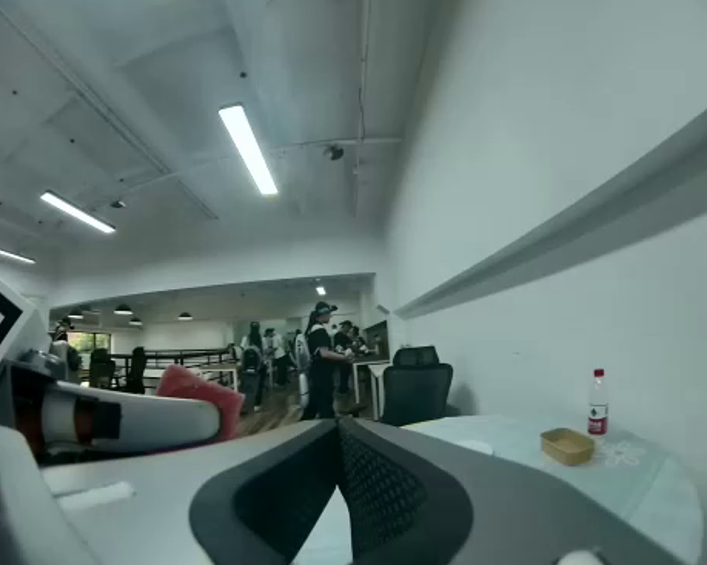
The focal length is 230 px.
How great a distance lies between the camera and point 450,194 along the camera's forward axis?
1.48m

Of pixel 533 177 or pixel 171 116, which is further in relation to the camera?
pixel 171 116

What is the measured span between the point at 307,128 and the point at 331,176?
2.866 ft

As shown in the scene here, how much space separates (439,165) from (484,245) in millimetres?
787

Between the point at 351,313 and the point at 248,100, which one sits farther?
the point at 351,313

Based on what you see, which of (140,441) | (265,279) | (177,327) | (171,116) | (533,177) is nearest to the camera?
(140,441)

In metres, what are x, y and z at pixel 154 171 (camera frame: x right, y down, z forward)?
(-2.437, -1.459, 2.241)

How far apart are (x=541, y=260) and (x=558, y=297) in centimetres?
18.9

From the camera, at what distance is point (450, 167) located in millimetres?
1424

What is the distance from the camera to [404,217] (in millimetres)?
2574

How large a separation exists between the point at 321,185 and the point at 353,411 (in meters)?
2.87

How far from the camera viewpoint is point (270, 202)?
3497 mm

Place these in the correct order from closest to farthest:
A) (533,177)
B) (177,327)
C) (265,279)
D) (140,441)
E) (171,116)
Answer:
(140,441) < (533,177) < (171,116) < (265,279) < (177,327)

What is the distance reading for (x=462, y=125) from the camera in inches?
46.78

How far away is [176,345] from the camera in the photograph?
4239mm

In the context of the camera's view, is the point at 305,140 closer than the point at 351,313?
Yes

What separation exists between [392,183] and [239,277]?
2730 mm

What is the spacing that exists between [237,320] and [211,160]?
3213mm

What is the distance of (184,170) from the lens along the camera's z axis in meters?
2.34

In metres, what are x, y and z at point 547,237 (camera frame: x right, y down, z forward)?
(0.839, -0.211, 0.857)

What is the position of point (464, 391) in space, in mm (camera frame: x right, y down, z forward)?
(865, 822, 1586)

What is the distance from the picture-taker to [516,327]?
3.551ft

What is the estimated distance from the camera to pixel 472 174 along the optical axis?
3.908 feet
